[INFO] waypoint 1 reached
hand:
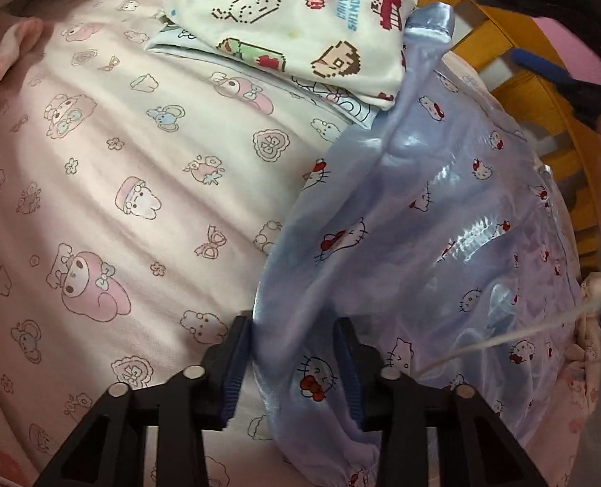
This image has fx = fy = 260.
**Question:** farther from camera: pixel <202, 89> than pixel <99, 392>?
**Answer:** yes

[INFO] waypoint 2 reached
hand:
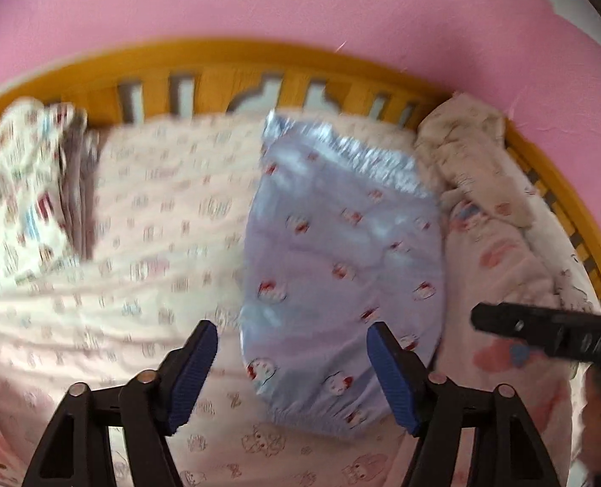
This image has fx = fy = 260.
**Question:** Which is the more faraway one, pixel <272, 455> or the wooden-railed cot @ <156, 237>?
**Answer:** Between pixel <272, 455> and the wooden-railed cot @ <156, 237>, the one lying at greater depth is the wooden-railed cot @ <156, 237>.

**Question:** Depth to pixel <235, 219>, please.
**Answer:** The distance between the lens and pixel <235, 219> is 31.1 cm.

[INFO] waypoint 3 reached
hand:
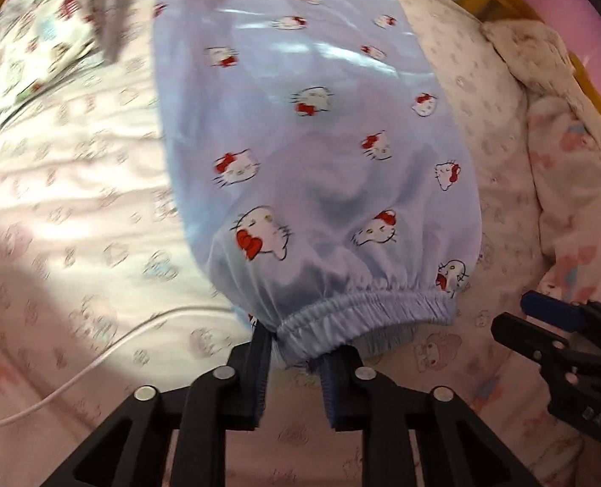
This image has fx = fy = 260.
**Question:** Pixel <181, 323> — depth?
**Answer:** The distance from the camera to pixel <181, 323> is 14.1 cm.

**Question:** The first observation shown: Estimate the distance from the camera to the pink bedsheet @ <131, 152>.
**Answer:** The distance between the lens and the pink bedsheet @ <131, 152> is 10.2 cm.

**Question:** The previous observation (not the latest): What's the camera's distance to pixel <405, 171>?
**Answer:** Measured from the camera, pixel <405, 171> is 43.8 cm away.

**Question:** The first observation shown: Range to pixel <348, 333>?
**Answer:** The range from the camera to pixel <348, 333> is 10.2 cm.

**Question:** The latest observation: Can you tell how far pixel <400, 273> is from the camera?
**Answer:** The distance from the camera to pixel <400, 273> is 12.6 cm.

